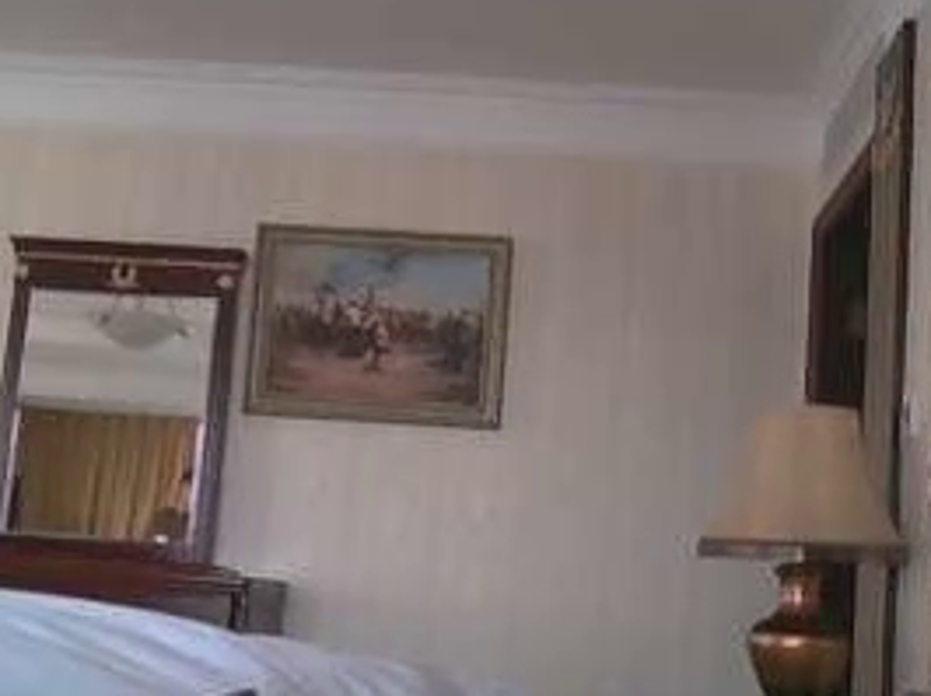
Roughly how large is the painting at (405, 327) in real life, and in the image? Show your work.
True span ≈ 76.4 cm
Edges: (258, 319), (506, 334)
Span in pixels = √((506 − 258)² + (334 − 319)²) = 248 px
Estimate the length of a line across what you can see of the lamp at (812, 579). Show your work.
True span ≈ 52.5 cm
Edges: (756, 426), (846, 669)
Span in pixels = √((846 − 756)² + (669 − 426)²) = 259 px
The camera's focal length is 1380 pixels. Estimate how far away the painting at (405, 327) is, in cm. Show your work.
Distance from the camera = focal length × true span ÷ span in pixels = 1380 × 76.4 ÷ 248 = 425.1 cm
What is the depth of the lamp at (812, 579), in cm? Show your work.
Distance from the camera = focal length × true span ÷ span in pixels = 1380 × 52.5 ÷ 259 = 279.7 cm
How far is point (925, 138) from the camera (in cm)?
294.5
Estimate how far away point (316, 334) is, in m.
4.215
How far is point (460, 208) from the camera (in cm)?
426.5
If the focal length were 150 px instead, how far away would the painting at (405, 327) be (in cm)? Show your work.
Distance from the camera = focal length × true span ÷ span in pixels = 150 × 76.4 ÷ 248 = 46.2 cm
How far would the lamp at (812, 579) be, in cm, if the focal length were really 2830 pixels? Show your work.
Distance from the camera = focal length × true span ÷ span in pixels = 2830 × 52.5 ÷ 259 = 573.6 cm
